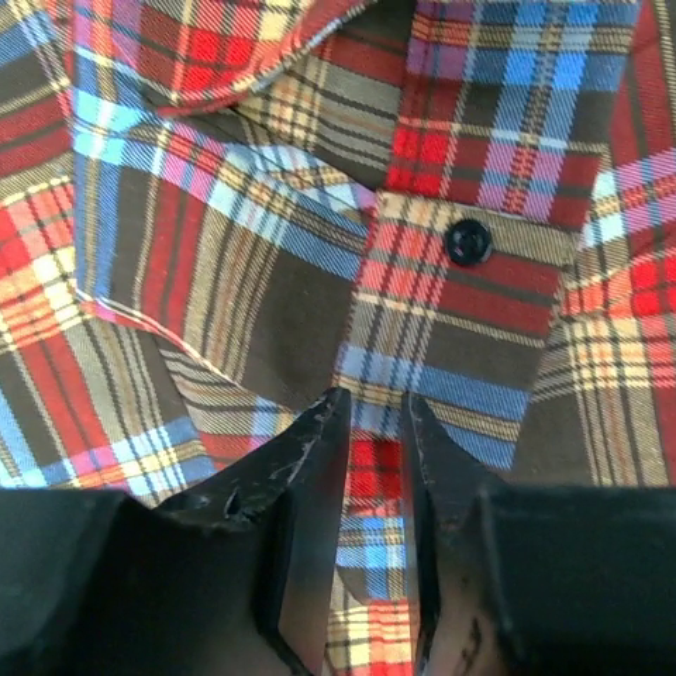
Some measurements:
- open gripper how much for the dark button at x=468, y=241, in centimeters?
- 1.3 cm
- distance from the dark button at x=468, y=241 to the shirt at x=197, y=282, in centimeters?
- 7.6 cm
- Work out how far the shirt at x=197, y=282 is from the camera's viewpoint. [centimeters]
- 15.5 cm
